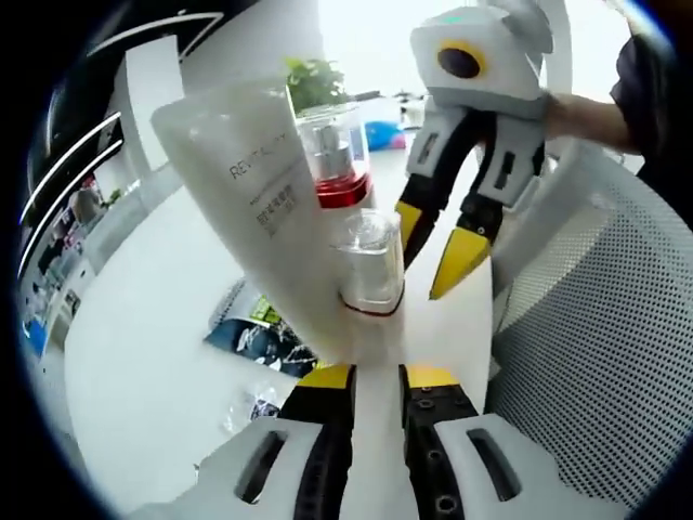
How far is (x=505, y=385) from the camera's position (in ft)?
0.49

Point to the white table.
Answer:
(152, 356)

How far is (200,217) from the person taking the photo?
1.385 ft

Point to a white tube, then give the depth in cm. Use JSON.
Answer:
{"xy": [255, 205], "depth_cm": 6.1}

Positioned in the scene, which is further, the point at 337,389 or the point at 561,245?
the point at 561,245

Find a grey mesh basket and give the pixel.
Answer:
(605,356)

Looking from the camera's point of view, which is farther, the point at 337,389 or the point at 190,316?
the point at 190,316

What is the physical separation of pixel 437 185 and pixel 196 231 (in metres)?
0.47

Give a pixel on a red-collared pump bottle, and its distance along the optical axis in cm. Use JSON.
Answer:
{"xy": [338, 163], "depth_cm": 10.3}

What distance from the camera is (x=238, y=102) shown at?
0.156 ft

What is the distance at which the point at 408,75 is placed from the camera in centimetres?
148.0

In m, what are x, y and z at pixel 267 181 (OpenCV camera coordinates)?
(-0.033, -0.028, 0.065)

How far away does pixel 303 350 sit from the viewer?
0.595 ft

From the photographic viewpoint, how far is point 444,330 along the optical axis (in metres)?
0.18

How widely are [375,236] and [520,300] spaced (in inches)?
7.13

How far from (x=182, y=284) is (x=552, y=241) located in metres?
0.47

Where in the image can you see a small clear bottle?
(370,260)

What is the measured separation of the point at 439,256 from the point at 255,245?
21.2cm

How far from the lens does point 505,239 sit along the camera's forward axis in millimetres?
228

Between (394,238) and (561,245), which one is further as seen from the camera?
(561,245)

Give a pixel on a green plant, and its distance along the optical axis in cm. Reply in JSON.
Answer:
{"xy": [313, 78], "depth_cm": 62.7}

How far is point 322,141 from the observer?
93mm

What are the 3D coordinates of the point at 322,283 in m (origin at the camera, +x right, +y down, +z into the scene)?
(-0.021, 0.007, 0.099)
